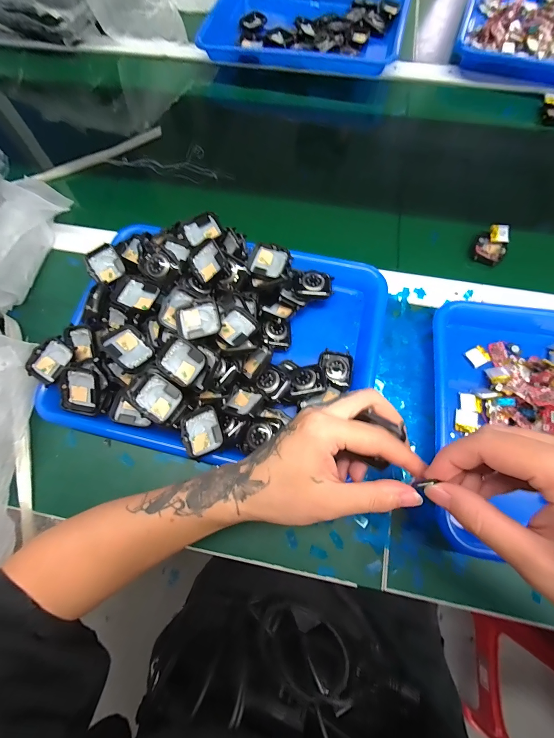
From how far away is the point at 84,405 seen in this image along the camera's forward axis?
0.306m

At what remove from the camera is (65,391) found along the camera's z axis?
302 mm

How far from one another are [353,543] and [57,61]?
920 mm

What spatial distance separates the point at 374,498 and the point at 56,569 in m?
0.241

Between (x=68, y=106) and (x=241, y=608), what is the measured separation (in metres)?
0.963

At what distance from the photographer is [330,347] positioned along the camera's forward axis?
0.347 m

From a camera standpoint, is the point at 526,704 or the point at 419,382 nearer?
the point at 419,382

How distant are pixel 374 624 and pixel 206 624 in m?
0.201

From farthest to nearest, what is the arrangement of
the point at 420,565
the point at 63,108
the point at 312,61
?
the point at 63,108 > the point at 312,61 > the point at 420,565

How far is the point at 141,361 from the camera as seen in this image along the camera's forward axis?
0.296m

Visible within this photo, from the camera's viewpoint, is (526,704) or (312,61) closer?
(312,61)

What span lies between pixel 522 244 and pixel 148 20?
4.384 ft

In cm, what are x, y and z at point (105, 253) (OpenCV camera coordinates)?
(-19.7, -13.3, 34.5)

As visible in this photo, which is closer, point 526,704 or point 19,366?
point 19,366

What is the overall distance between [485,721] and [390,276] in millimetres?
1021

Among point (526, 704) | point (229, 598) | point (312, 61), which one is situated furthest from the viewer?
point (526, 704)

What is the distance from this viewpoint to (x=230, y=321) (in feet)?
1.040

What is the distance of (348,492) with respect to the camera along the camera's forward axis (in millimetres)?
196

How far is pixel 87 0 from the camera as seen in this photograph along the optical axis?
1.618 feet

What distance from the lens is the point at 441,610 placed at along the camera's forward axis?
840mm

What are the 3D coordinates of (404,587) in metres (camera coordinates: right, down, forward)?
(0.115, 0.196, 0.270)

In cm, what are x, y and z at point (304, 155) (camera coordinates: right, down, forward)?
(8.8, -66.9, 94.5)

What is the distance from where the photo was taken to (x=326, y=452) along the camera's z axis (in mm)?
191
